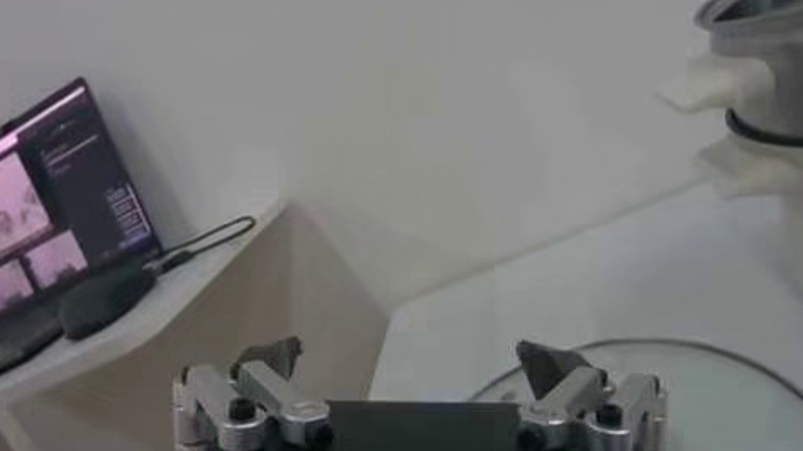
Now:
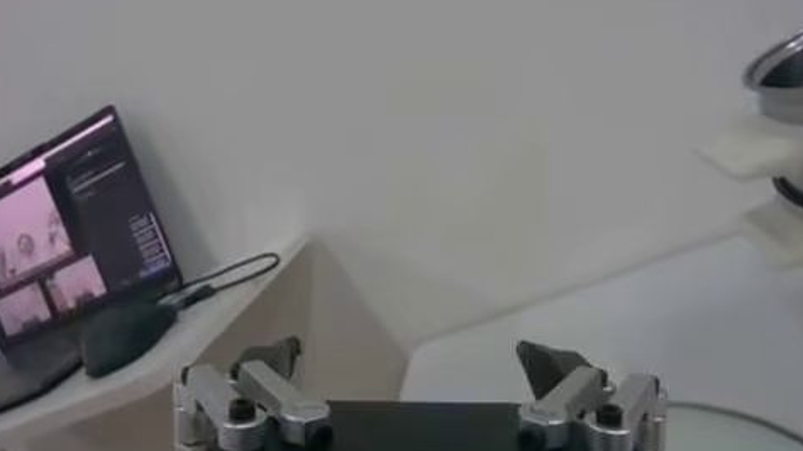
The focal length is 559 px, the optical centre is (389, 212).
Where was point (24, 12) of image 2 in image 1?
out of view
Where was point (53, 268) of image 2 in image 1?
[32, 244]
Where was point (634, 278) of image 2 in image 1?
[606, 230]
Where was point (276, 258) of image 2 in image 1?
[252, 221]
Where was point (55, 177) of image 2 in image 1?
[28, 152]
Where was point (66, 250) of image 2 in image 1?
[45, 225]
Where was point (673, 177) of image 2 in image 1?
[641, 128]
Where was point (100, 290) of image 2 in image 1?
[81, 264]
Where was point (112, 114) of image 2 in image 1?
[83, 86]
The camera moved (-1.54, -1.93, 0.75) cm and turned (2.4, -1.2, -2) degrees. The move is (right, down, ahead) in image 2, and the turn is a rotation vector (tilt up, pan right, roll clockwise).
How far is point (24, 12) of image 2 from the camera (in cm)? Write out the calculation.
Same point in image 1: out of view, so can't triangulate
Depth by eye ≈ 71.5 cm
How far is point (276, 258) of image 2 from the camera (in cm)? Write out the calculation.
Same point in image 1: (252, 221)
Lens distortion: small
Without the rotation = (252, 221) rotated by (-2.4, 1.2, 2) degrees = (264, 240)
Disparity in y = 240 - 258 = -18 px
Pixels from centre = 240 - 212 = 28 px
Depth = (focal length * move down - pixels from centre * move ahead) / disparity = (559 * (-1.93) - 28 * 0.75) / (-18) = (-1078.87 - 21) / (-18) = -1099.87 / (-18) = 61.1 cm
